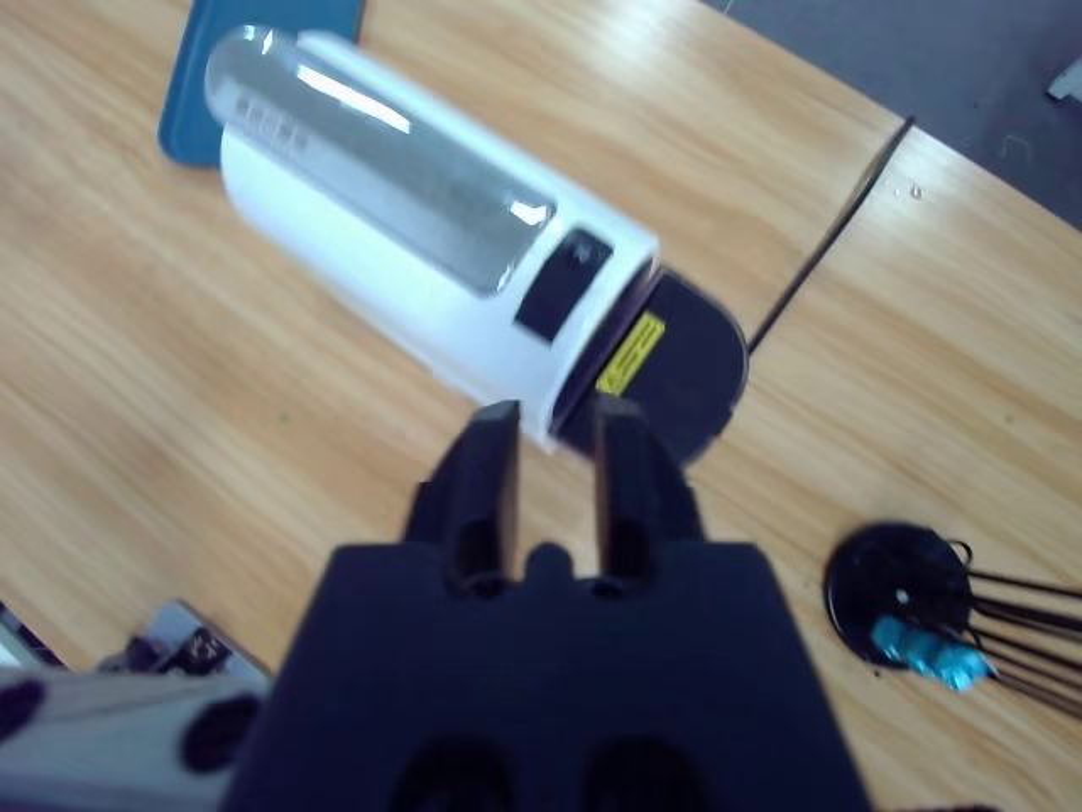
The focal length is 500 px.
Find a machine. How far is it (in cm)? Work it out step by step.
Location: (425, 222)
Edge pixels: (207, 85), (726, 422)
Size in pixels = √((726 - 207)² + (422 - 85)²) = 619 px
Real size ≈ 28.2 cm
Distance from the camera = focal length × real size / size in pixels = 500 × 28.2 / 619 = 22.8 cm
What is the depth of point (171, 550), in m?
0.417
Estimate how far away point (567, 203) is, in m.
0.210
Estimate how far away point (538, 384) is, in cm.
21.6
